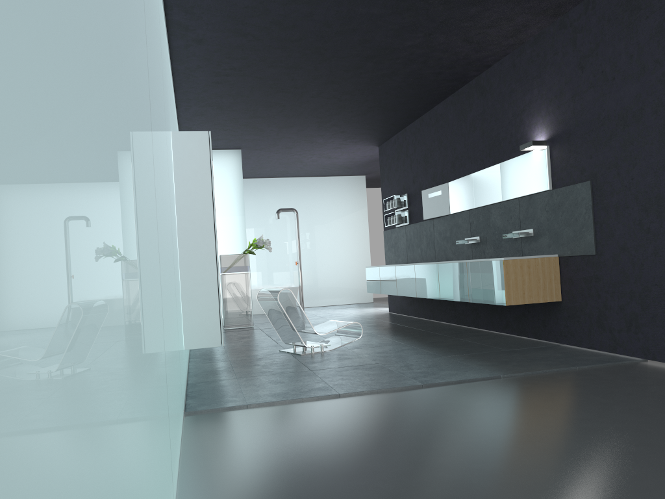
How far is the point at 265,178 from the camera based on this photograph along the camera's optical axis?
53.8 feet

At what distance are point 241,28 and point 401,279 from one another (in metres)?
5.18

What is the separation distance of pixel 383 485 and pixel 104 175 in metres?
2.29

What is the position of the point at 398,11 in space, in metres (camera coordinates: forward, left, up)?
(6.16, -0.71, 2.68)

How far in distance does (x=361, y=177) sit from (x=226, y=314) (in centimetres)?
723

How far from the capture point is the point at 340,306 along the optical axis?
53.5 ft

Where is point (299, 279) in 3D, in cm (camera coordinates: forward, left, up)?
(1579, 90, -47)

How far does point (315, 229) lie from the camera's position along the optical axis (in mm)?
16701

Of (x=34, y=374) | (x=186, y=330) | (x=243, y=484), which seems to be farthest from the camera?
(x=186, y=330)

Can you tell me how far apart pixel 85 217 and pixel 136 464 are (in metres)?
0.72

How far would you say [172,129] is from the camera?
6452mm

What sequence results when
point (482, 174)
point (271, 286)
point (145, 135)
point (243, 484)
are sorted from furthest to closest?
1. point (271, 286)
2. point (482, 174)
3. point (243, 484)
4. point (145, 135)

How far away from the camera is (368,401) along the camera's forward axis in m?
4.70

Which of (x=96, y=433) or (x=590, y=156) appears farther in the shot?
(x=590, y=156)

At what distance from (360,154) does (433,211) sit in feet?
13.9

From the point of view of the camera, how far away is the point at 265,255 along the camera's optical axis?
643 inches

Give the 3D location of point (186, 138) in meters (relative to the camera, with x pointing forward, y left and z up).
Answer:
(5.86, 1.49, 1.26)

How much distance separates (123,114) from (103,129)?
422 mm

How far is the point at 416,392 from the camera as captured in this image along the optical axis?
495 cm

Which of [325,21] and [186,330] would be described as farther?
[325,21]

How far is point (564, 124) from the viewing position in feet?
21.8

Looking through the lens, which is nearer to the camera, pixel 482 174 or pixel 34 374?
pixel 34 374

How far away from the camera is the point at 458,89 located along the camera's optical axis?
9.14m
